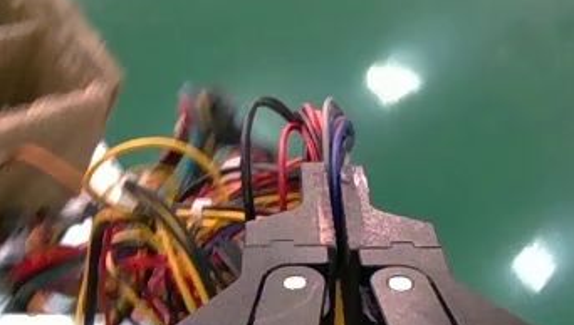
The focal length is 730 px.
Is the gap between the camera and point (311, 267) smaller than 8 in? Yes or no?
Yes
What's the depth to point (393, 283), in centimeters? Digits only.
11.5
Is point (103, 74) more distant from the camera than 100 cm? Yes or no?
No
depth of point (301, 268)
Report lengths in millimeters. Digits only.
120
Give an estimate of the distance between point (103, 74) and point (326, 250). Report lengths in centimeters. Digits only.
45.1
